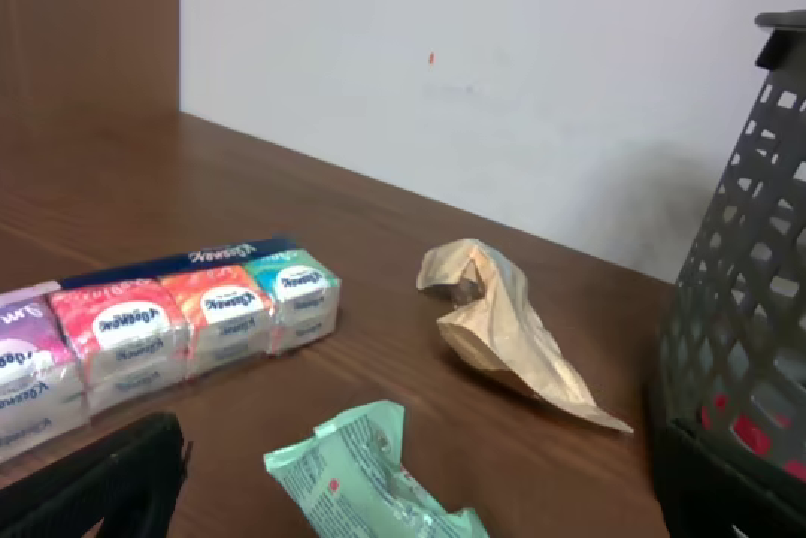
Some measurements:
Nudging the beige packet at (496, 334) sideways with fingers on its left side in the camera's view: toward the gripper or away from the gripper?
away from the gripper
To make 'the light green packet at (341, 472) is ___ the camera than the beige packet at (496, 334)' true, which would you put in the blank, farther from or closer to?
closer to
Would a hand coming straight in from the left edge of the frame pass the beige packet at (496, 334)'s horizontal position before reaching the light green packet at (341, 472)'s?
no
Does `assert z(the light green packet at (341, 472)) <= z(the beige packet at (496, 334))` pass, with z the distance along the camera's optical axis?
yes
